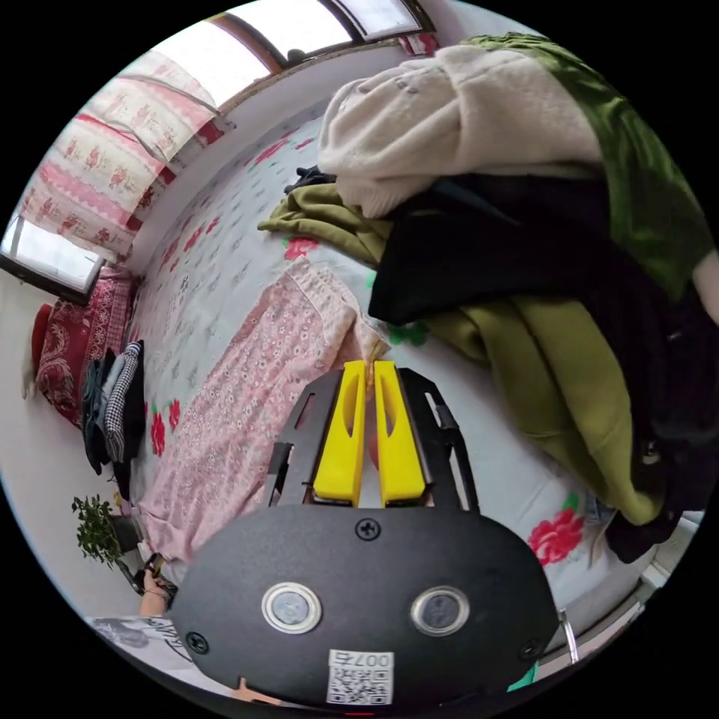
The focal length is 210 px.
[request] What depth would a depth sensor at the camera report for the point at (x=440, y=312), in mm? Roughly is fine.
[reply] 160 millimeters.
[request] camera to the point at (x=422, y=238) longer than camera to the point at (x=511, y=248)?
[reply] Yes.
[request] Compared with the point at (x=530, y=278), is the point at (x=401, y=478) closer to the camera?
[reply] Yes.
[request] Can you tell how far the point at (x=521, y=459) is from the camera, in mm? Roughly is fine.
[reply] 148 millimeters.
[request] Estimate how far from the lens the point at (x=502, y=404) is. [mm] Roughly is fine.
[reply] 166 millimeters.
